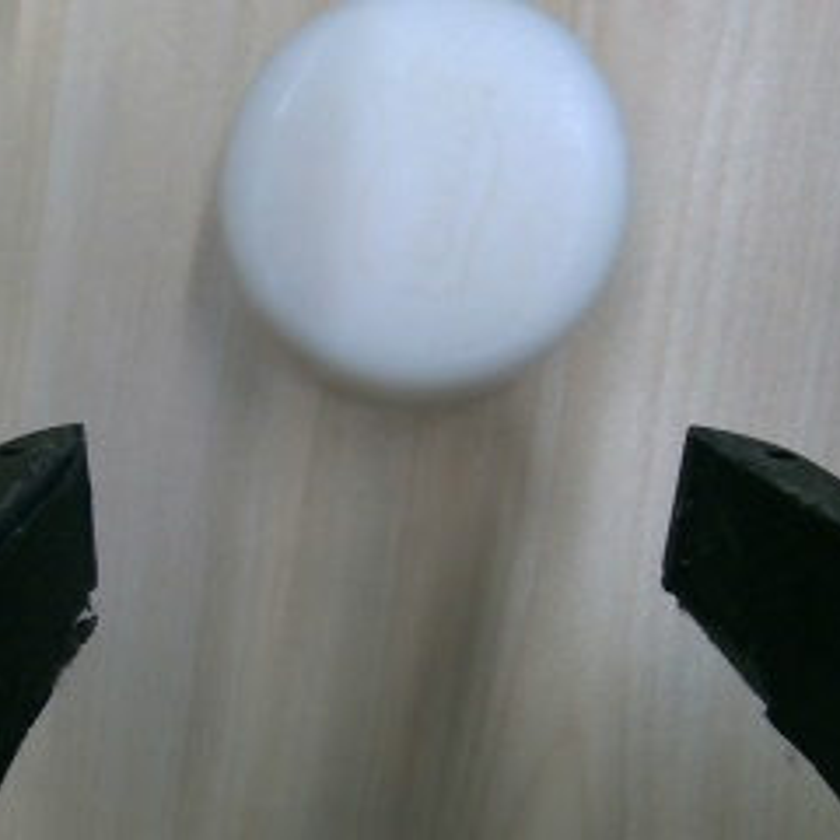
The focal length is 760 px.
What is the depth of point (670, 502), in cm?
14.6
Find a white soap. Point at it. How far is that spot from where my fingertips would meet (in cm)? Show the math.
Where the fingertips would meet: at (380, 470), depth: about 11.4 cm
White soap: at (425, 173), depth: about 11.3 cm
Ahead = object depth - fingertip depth = 11.3 - 11.4 = -0.1 cm
Right of the fingertips: about 0.7 cm
Down from the fingertips: about -4.4 cm
Distance = sqrt(ahead^2 + right^2 + down^2) = sqrt((-0.1)^2 + 0.7^2 + (-4.4)^2) = 4.5 cm
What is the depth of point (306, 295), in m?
0.116
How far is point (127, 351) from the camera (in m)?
0.157
